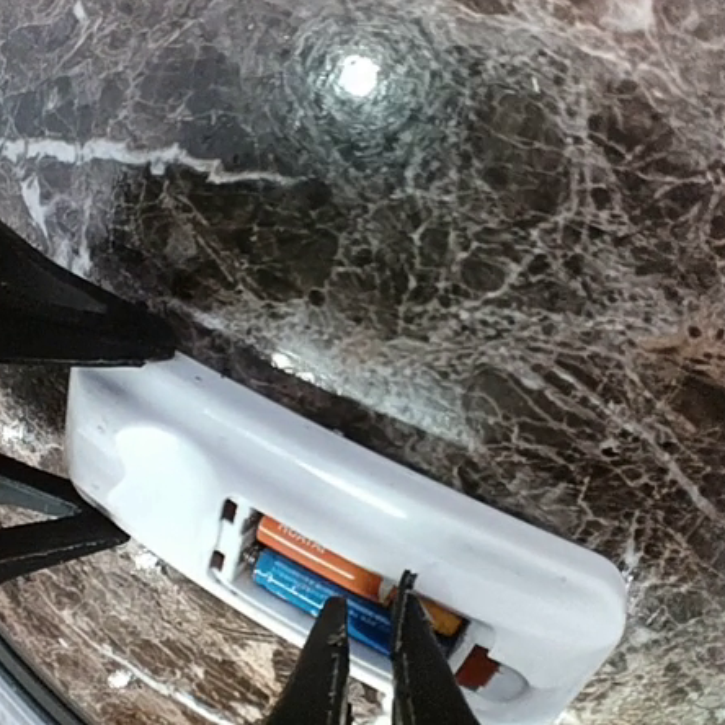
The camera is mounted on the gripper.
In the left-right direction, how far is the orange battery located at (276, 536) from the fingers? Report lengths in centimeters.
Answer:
1.8 cm to the left
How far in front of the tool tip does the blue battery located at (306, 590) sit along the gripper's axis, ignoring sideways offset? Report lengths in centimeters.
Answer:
0.8 cm
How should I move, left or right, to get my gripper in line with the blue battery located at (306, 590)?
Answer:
left
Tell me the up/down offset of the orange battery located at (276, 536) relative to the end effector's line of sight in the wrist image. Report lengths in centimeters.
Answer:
0.9 cm up
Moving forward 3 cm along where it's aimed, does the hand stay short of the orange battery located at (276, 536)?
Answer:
no
